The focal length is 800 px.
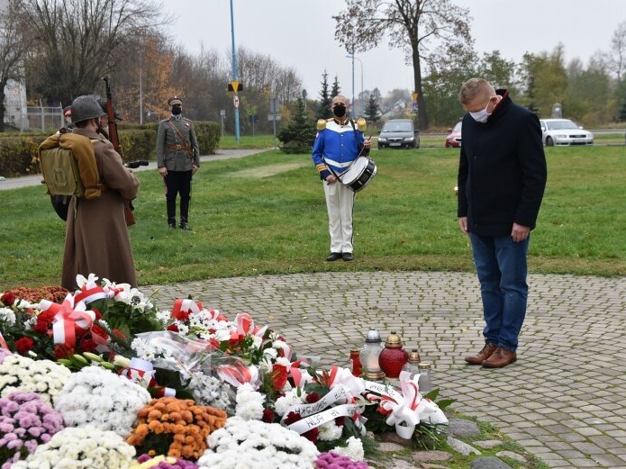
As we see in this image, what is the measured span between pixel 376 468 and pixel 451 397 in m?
1.87

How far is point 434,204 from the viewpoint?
17.4 metres

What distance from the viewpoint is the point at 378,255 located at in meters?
11.4

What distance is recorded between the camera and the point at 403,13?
5910 cm

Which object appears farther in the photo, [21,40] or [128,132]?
[21,40]

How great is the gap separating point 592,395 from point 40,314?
3576 mm

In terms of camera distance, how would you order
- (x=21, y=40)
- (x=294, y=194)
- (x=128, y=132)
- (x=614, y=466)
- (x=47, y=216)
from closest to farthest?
(x=614, y=466), (x=47, y=216), (x=294, y=194), (x=128, y=132), (x=21, y=40)

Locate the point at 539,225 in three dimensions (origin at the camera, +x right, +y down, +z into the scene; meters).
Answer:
(3.90, -0.16, 13.78)

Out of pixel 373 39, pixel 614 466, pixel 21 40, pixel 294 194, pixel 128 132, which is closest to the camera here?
pixel 614 466

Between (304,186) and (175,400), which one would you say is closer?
(175,400)

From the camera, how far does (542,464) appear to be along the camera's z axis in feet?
13.8

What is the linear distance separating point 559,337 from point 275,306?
9.65 ft

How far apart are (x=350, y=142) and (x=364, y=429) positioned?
7027 mm

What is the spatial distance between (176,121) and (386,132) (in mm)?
25909

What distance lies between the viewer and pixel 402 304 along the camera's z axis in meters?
8.39

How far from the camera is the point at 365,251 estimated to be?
11662 millimetres

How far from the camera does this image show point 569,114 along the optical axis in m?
72.7

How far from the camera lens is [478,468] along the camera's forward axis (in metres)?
3.85

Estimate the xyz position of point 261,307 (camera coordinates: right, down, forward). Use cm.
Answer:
(-54, 76, 838)

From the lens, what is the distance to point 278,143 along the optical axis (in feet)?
153

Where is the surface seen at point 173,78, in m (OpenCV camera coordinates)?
(-12.77, -14.26, 73.51)

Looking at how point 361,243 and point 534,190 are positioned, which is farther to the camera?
point 361,243

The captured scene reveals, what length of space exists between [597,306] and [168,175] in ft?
25.7
